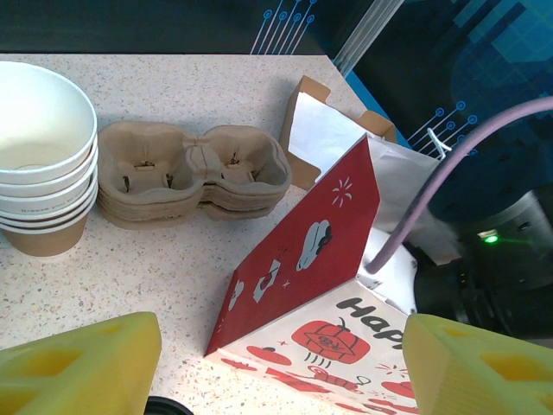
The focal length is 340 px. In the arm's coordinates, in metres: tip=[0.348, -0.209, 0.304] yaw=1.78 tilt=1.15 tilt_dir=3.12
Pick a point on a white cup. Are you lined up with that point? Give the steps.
White cup: at (48, 124)
Going straight down, the gripper lands at: (162, 395)
Gap right in the image ≈ -0.124 m
Gap up in the image ≈ 0.160 m
Image right, in the arm's axes = (cos(yaw), sin(yaw)) = (cos(1.78), sin(1.78)) = (-0.208, 0.978)
Image up, in the arm's axes = (-sin(yaw), cos(yaw)) = (-0.978, -0.208)
Move = gap right · image right + gap up · image up = -0.124 · (-0.208, 0.978) + 0.160 · (-0.978, -0.208) = (-0.131, -0.155) m
New position = tip + move = (0.348, -0.209) + (-0.131, -0.155) = (0.217, -0.364) m
Length of the move = √((-0.131)² + (-0.155)²) = 0.203 m
Lined up (within 0.02 m)? 0.203 ≥ 0.02, so no
